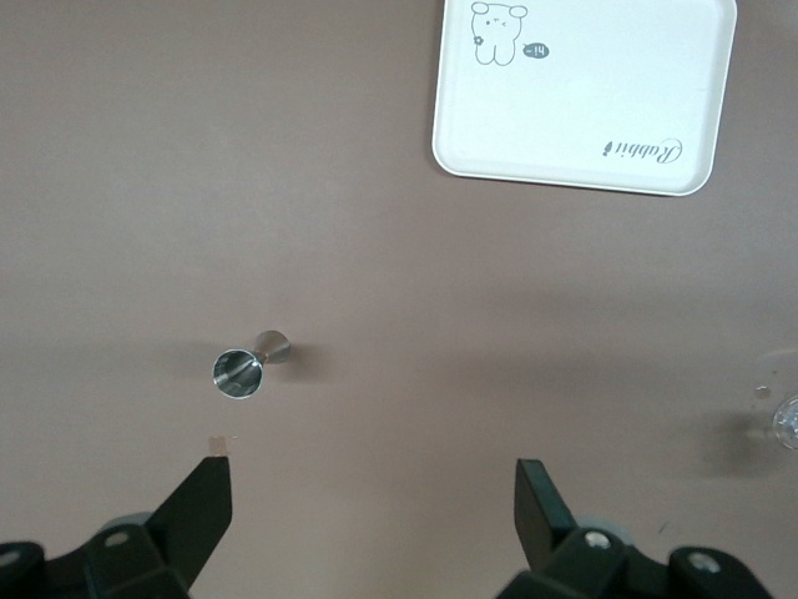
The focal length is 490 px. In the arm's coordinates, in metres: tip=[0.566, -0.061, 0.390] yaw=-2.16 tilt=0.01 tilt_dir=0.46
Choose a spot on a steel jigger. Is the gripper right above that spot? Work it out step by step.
Steel jigger: at (247, 362)
Going straight down, the gripper lands at: (396, 329)
Gap right in the image ≈ -0.146 m
Gap up in the image ≈ -0.018 m
Image right, in the arm's axes = (cos(yaw), sin(yaw)) = (cos(-2.16), sin(-2.16)) = (-0.556, -0.831)
Image up, in the arm's axes = (-sin(yaw), cos(yaw)) = (0.831, -0.556)
Move = gap right · image right + gap up · image up = -0.146 · (-0.556, -0.831) + (-0.018) · (0.831, -0.556) = (0.066, 0.131) m
Target = tip + move = (0.566, -0.061) + (0.066, 0.131) = (0.632, 0.070) m
Distance to move = √(0.066² + 0.131²) = 0.147 m
Lined up (within 0.02 m)? 0.147 ≥ 0.02, so no
